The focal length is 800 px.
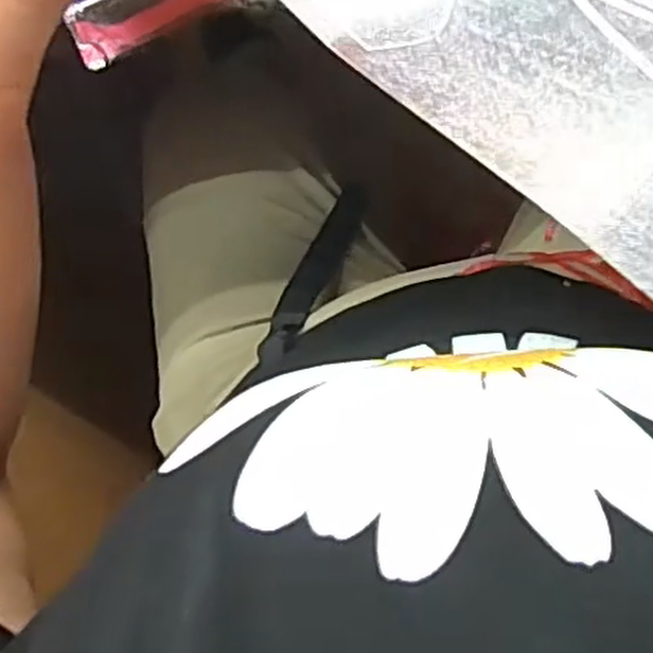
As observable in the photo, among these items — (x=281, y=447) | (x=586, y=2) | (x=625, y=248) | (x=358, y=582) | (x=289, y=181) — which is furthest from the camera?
(x=289, y=181)

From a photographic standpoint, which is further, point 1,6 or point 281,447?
point 1,6

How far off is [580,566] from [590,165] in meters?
0.141

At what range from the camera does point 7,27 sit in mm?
281

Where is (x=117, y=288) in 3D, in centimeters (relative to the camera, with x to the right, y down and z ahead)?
(-16.9, -3.6, 70.2)

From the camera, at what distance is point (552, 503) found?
0.218 meters

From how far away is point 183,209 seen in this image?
0.646m

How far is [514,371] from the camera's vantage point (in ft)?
0.828

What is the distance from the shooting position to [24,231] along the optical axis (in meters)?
0.336

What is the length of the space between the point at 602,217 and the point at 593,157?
25mm

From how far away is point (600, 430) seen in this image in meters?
0.230

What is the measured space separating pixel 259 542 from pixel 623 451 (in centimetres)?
10.1

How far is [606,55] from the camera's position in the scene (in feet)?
0.968

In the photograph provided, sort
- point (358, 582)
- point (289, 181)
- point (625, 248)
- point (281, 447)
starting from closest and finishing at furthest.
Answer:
point (358, 582), point (281, 447), point (625, 248), point (289, 181)

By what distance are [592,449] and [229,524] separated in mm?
100

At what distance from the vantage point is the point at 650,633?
0.609ft

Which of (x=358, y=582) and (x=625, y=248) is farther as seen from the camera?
(x=625, y=248)

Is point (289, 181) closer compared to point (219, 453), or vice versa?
point (219, 453)

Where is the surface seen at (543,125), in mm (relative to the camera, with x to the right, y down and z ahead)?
(82, -76, 289)

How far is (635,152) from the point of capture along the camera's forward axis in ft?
0.899

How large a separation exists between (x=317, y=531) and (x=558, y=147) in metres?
0.159

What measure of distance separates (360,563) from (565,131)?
0.169 m

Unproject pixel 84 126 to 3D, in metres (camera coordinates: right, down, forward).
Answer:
(-0.190, -0.163, 0.662)
